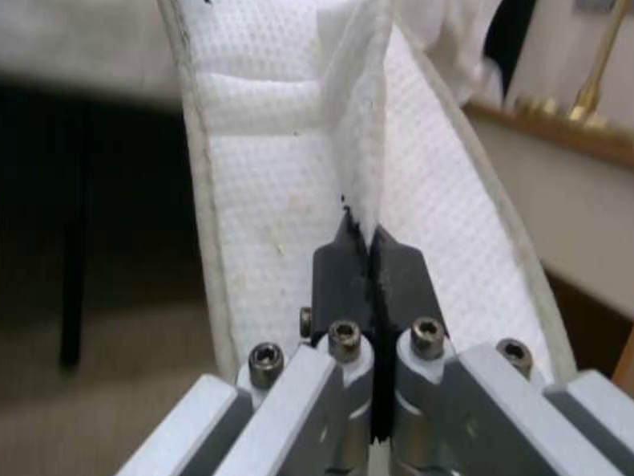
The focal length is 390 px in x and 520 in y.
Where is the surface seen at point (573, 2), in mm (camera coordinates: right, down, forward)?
(624, -430, 924)

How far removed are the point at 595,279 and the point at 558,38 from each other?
1.992 ft

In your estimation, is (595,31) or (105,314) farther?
(595,31)

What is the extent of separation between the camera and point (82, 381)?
57.9 centimetres

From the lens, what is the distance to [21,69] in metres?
0.391

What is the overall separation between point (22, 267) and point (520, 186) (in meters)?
0.915

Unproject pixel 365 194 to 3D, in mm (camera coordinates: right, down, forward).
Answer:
(18, -12, 144)

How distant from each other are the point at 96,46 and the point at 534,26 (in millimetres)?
1017

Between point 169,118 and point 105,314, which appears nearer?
point 169,118

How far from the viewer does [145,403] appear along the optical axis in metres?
0.580

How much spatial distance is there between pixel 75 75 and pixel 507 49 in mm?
994

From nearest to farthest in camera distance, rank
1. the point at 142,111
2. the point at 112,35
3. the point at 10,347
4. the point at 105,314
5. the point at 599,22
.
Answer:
the point at 112,35 → the point at 142,111 → the point at 10,347 → the point at 105,314 → the point at 599,22

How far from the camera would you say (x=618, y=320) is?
1.782 ft

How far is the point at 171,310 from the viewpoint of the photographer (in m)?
0.772

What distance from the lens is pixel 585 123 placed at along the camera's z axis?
1.986ft

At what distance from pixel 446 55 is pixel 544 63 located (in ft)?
1.636

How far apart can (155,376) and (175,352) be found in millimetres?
61

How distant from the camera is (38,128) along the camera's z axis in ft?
1.572

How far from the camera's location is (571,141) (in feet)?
1.892

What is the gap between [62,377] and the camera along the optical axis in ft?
1.894

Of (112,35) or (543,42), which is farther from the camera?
(543,42)

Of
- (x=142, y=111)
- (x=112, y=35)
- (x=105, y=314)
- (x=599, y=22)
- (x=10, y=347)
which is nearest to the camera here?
(x=112, y=35)

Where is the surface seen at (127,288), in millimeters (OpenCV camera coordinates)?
(-381, 76, 789)
